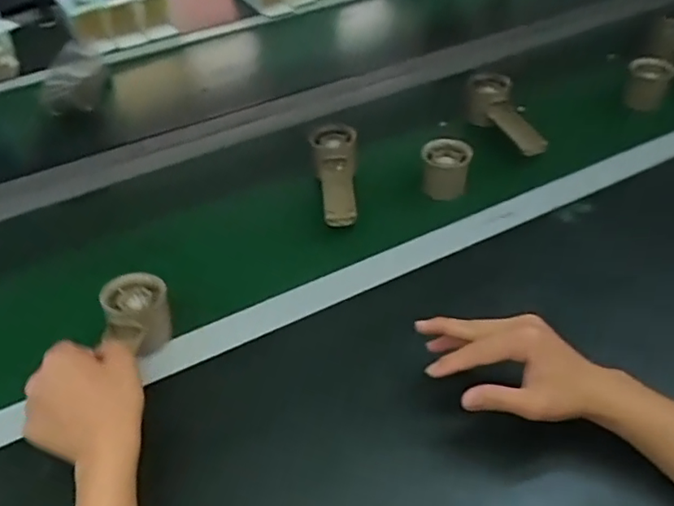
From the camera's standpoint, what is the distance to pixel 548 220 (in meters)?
0.67

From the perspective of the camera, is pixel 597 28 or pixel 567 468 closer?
pixel 567 468

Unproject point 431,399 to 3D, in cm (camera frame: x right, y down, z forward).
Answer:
(8.1, 12.7, 50.6)

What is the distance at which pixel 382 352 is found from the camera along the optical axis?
1.793ft

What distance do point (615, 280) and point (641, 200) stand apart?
14.7 centimetres

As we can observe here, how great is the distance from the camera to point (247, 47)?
169.5cm

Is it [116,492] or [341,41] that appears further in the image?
[341,41]

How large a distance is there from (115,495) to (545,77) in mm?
923

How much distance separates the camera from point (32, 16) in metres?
1.45

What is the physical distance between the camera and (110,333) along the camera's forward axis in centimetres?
52.1

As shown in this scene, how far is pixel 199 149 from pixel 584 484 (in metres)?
0.70

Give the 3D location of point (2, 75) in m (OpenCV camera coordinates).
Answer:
(-0.582, -0.309, 1.020)

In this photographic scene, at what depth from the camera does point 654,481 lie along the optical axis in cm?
43.1

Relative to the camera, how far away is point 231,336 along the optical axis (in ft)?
1.86

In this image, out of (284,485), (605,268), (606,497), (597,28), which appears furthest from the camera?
(597,28)

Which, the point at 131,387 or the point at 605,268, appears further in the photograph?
the point at 605,268

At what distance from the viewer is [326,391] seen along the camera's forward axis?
20.99 inches

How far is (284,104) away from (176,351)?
1.663 feet

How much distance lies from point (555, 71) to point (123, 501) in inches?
36.72

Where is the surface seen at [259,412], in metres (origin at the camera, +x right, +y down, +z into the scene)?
(-0.069, 0.142, 0.525)

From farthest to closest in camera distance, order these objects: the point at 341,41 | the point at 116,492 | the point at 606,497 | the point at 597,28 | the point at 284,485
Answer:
the point at 341,41
the point at 597,28
the point at 284,485
the point at 606,497
the point at 116,492

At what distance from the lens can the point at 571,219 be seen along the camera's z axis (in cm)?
67.0

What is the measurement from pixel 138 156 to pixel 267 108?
0.21 m
